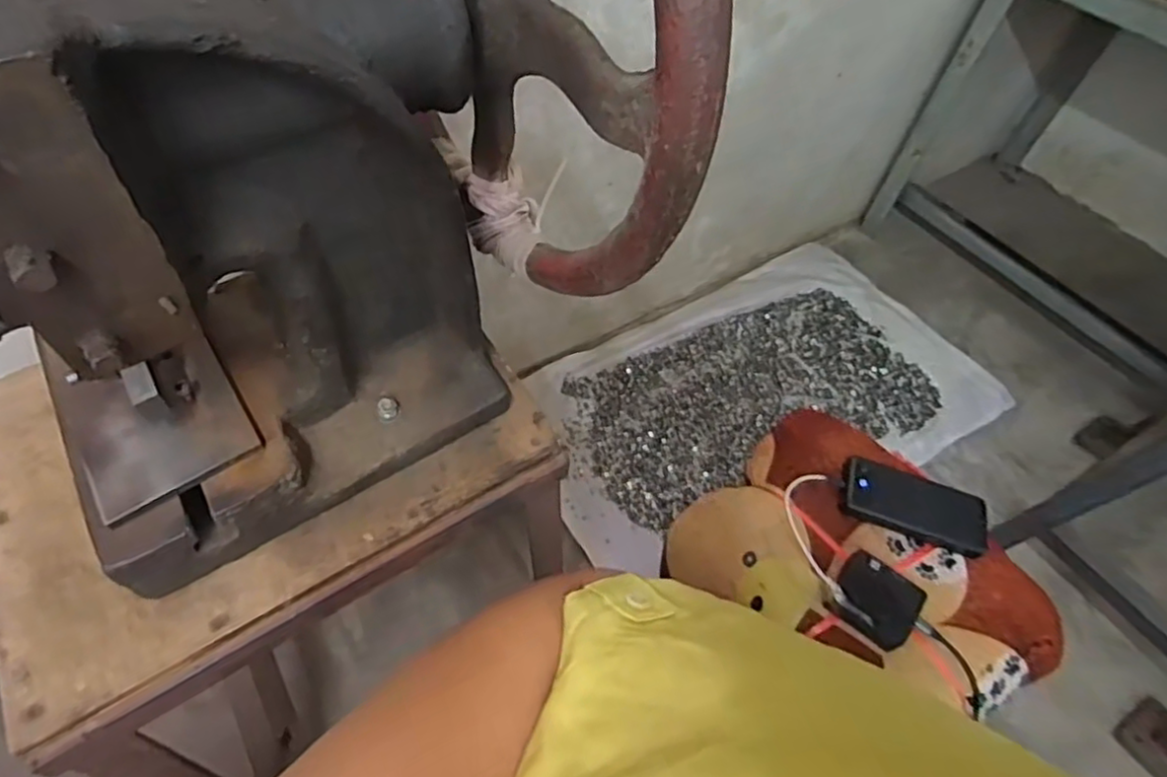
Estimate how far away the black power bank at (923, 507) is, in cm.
76.1
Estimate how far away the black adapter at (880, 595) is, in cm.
68.5
